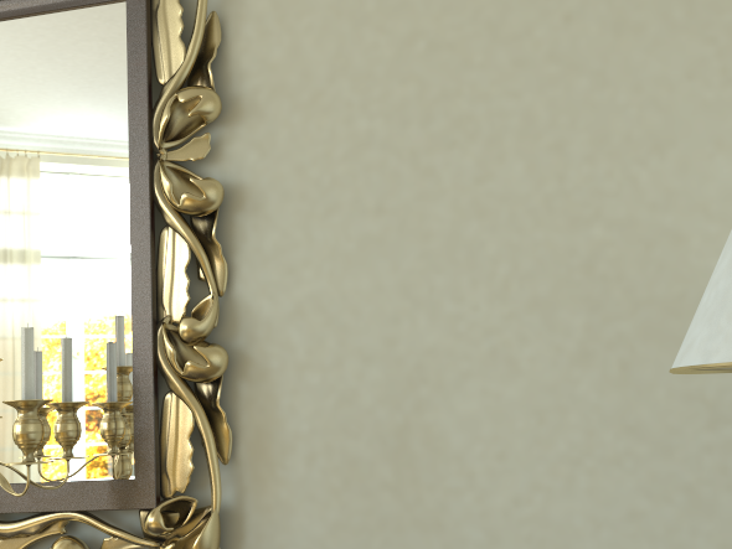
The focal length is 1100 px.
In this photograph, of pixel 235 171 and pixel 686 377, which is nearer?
pixel 686 377

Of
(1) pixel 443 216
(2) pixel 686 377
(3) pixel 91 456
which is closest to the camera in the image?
(2) pixel 686 377

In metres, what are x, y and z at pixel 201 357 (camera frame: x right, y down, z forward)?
(-0.32, 0.16, 2.16)

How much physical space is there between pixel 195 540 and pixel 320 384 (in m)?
0.37

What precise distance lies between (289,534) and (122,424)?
15.4 inches

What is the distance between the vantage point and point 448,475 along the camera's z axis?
198cm

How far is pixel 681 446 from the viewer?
1.85 m

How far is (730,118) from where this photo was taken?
1.89 metres

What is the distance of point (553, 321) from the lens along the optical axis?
1949mm

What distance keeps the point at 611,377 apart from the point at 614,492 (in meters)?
0.20

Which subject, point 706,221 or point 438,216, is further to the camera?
point 438,216

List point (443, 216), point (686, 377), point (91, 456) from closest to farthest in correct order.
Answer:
point (686, 377) → point (443, 216) → point (91, 456)

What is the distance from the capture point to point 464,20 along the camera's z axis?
6.79 feet

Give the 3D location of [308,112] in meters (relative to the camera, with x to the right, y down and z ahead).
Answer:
(-0.11, -0.32, 2.16)

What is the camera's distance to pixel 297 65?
217 cm

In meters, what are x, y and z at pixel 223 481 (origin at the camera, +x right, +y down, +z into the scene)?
(-0.27, 0.40, 2.13)

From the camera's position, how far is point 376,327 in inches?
81.1

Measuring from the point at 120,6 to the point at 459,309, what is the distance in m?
0.93

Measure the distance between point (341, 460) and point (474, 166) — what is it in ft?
1.97

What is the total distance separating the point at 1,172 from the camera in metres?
2.31

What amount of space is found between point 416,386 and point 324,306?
0.78 feet

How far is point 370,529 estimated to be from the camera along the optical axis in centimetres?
202
